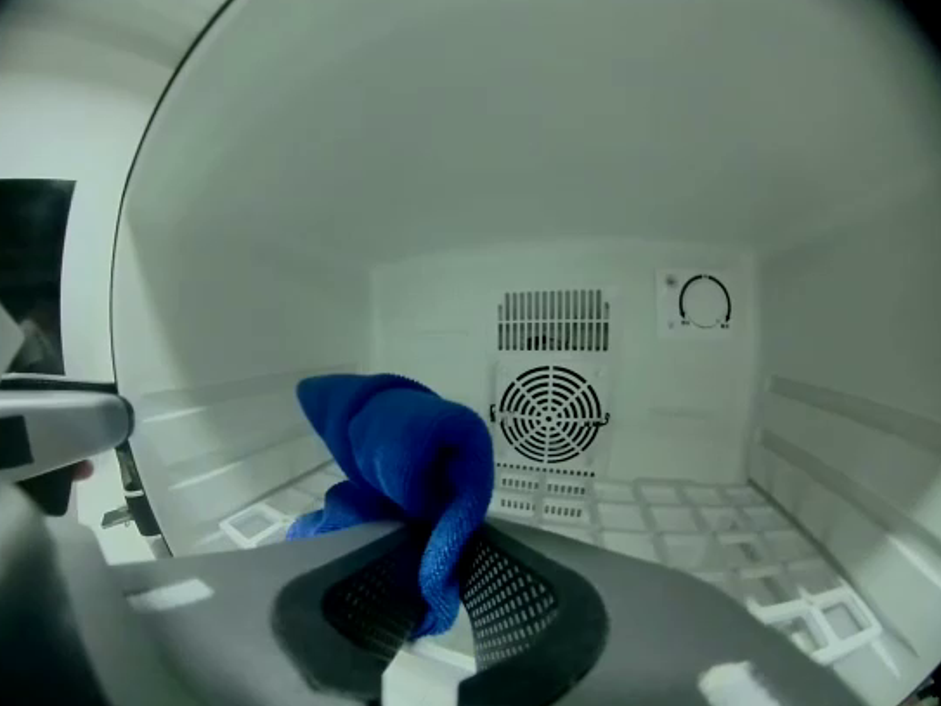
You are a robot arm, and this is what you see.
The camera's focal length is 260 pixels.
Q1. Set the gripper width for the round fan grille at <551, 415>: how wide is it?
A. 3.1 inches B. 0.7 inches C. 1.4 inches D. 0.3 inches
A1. A.

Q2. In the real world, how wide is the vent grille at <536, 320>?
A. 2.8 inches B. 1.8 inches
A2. B.

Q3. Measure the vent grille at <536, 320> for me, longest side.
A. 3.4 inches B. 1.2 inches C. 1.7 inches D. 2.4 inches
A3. A.

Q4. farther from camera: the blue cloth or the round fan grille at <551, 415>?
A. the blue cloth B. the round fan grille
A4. B.

